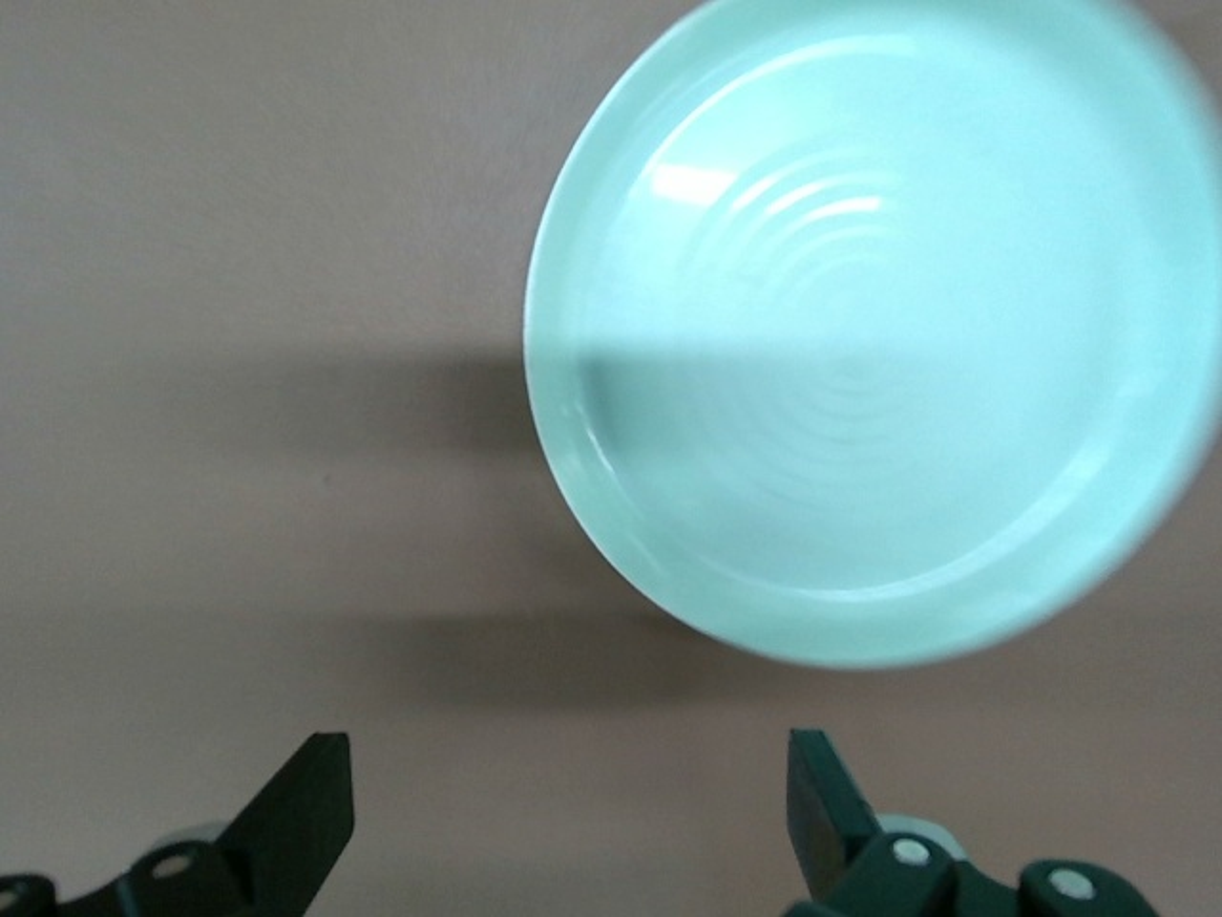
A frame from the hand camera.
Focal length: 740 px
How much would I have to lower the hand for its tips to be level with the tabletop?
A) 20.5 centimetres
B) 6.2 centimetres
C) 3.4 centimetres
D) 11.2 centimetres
B
